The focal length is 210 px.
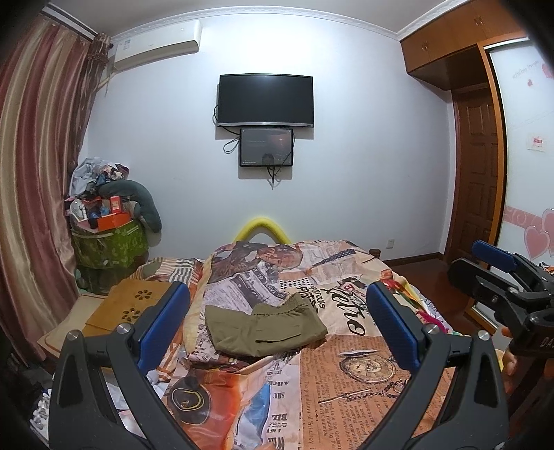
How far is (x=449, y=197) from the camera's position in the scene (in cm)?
188.2

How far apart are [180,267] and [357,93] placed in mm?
1891

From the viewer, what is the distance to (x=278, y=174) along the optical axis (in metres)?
1.637

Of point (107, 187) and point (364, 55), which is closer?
point (107, 187)

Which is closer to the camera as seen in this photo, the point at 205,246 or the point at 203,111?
the point at 203,111

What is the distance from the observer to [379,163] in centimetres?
170.8

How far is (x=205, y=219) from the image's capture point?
166.0cm

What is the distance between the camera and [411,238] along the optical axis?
1.968 m

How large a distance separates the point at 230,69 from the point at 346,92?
0.996 meters

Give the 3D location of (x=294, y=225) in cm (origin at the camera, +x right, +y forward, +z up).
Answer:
(13.2, 176.0, -1.8)

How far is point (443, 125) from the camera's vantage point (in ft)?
5.485

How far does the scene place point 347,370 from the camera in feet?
1.177

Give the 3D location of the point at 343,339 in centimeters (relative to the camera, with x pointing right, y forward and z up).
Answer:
(17.6, 49.0, -31.3)

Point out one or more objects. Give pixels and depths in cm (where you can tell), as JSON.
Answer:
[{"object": "wooden lap board", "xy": [128, 307], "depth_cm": 61.6}, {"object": "wardrobe", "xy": [519, 172]}, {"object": "yellow foam bend", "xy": [261, 223], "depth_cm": 169.0}, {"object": "printed bedspread", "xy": [346, 397], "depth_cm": 27.2}]

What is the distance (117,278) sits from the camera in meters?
1.298

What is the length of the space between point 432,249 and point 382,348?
227.6 cm

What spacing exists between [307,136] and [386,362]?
1.579 metres

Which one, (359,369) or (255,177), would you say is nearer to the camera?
(359,369)
